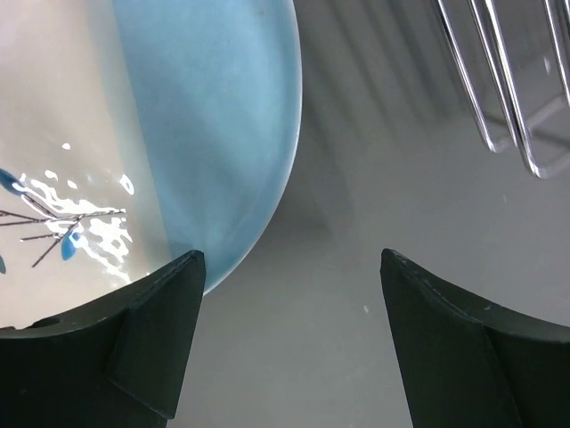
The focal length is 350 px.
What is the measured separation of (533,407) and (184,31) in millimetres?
139

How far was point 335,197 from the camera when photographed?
16.4cm

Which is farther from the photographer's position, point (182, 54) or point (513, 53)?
point (513, 53)

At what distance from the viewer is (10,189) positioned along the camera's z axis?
0.403 feet

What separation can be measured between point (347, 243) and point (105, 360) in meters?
0.12

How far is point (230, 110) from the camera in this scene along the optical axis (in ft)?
0.44

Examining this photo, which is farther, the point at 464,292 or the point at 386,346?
the point at 386,346

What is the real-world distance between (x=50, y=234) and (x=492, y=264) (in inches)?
8.97

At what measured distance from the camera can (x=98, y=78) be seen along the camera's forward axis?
0.12 m

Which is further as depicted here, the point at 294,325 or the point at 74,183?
the point at 294,325

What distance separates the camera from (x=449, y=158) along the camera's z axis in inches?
6.77

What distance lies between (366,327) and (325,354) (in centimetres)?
2.8

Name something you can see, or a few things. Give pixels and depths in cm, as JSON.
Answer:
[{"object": "white-and-light-blue plate", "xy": [196, 116], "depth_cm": 13.1}]

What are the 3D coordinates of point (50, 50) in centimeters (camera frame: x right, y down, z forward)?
(-7.9, -5.4, 11.3)

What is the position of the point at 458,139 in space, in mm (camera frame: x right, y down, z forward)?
(83, -37, 169)

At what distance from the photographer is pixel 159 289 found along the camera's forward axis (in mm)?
101

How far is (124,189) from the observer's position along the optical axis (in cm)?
13.3

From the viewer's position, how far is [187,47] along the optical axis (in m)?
0.12
